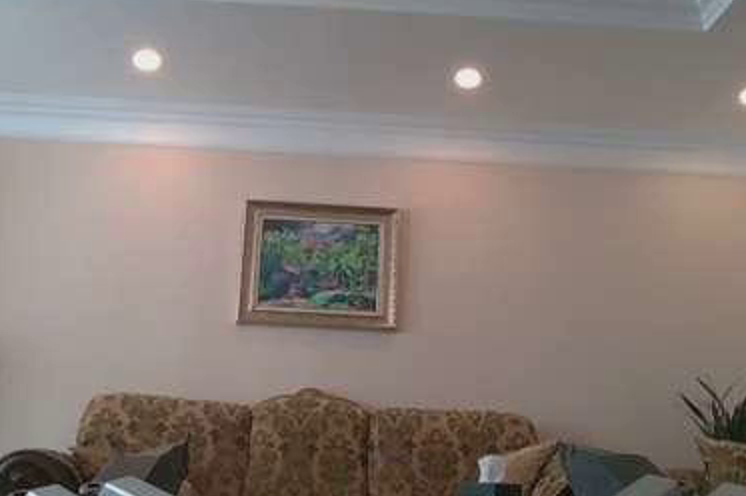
Which is farther out, the sofa at column 309, row 451 or the framed painting at column 321, row 263?
The framed painting.

is the framed painting at column 321, row 263 thinner than 0.4m across
Nope.

